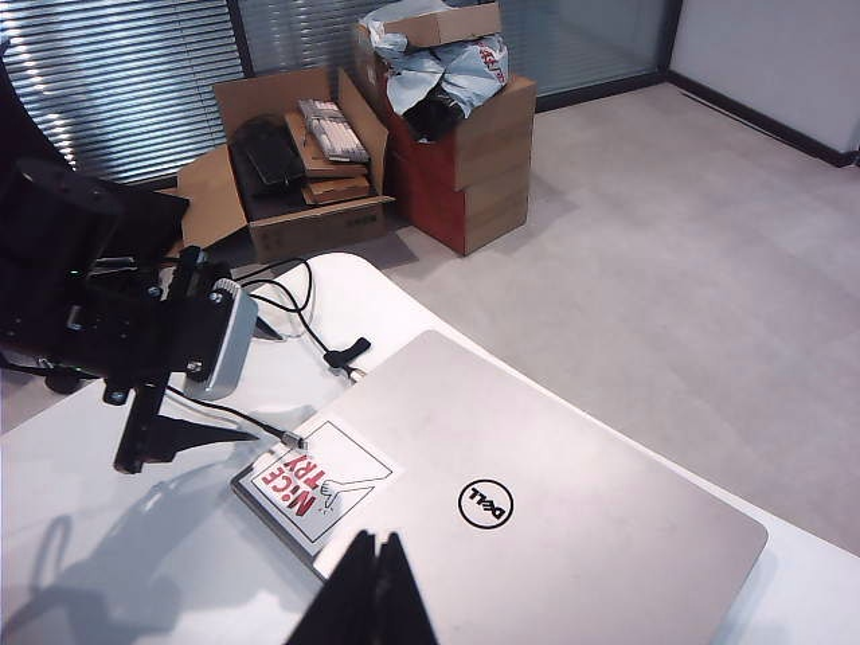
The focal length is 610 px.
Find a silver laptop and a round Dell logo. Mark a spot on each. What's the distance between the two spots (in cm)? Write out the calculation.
Silver laptop: pixel (544, 531), depth ~ 42.7 cm
Round Dell logo: pixel (485, 503), depth ~ 44.5 cm
Offset across the image ~ 4.2 cm
Depth offset = 44.5 - 42.7 = 1.8 cm
Total distance = sqrt(offset across the image**2 + depth offset**2) = sqrt(4.2**2 + 1.8**2) = 4.6 cm
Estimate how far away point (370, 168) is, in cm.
189.1
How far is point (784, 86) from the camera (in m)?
2.275
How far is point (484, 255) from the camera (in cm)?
185.4
